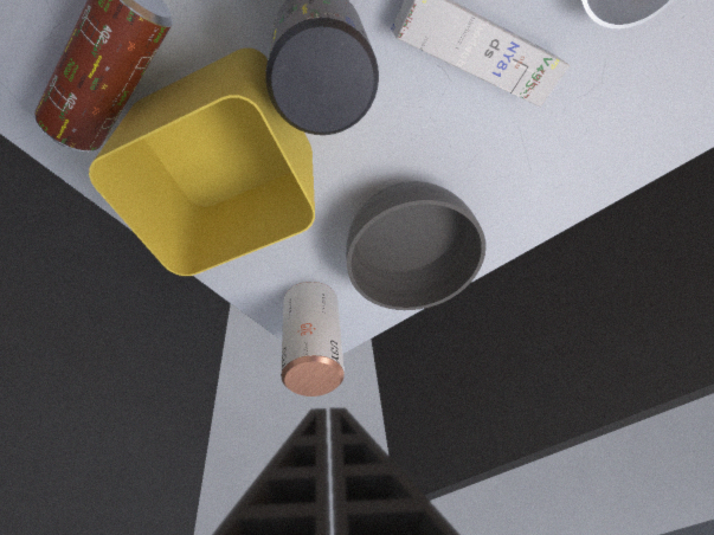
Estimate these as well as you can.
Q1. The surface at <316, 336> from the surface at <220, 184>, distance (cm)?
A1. ~18.2 cm

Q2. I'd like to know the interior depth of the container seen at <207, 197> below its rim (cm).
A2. ~10.9 cm

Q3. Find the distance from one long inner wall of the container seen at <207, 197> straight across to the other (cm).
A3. ~11.6 cm

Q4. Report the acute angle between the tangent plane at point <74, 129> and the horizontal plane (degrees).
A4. ~13°

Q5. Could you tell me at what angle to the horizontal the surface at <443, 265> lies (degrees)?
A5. ~71°

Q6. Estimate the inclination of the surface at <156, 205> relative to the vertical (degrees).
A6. ~0°

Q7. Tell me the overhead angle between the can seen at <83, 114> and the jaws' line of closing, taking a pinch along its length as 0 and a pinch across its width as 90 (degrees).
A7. ~48°

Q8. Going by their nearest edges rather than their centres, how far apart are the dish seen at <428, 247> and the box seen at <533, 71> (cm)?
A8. ~9.9 cm

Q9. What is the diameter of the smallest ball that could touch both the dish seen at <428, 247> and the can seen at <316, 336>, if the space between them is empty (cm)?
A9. ~4.6 cm

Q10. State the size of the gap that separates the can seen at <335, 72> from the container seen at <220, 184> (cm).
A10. ~0.8 cm

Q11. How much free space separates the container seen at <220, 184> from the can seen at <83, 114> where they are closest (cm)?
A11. ~0.4 cm

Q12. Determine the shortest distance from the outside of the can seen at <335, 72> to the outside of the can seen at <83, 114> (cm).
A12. ~7.4 cm

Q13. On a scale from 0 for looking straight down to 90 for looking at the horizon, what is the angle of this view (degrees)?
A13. ~40°

